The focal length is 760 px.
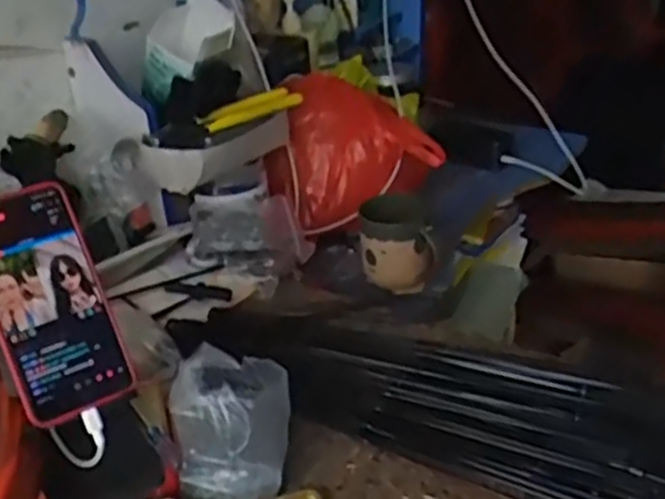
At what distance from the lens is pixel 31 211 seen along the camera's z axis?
0.533 meters

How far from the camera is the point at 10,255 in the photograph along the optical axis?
520mm

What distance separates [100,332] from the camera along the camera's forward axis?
0.538 metres

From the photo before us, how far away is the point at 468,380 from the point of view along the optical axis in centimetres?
65.9

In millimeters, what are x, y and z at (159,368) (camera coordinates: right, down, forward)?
(-159, 110, 693)

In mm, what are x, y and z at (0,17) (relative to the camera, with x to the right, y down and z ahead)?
(-373, -261, 835)

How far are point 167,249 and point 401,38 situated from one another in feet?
2.343

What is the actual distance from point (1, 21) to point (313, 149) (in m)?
0.395

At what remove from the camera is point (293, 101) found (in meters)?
0.952

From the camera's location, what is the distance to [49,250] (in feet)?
1.754

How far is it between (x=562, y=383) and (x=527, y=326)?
0.884 meters

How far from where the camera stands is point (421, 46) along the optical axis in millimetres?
1412

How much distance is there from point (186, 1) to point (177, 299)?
0.402 m

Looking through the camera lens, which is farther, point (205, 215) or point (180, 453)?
point (205, 215)

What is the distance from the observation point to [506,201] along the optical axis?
1313 millimetres

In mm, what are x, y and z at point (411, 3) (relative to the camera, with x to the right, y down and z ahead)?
(137, -431, 1338)

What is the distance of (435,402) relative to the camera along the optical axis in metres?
0.636

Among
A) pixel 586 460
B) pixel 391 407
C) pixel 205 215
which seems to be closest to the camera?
pixel 586 460

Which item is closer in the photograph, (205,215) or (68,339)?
(68,339)

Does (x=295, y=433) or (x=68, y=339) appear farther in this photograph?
(x=295, y=433)

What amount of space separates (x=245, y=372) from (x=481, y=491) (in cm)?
21.3

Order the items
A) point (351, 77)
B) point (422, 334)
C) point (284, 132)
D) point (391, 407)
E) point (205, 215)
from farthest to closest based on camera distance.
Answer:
point (351, 77) → point (284, 132) → point (205, 215) → point (422, 334) → point (391, 407)

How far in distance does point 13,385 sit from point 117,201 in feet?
1.213
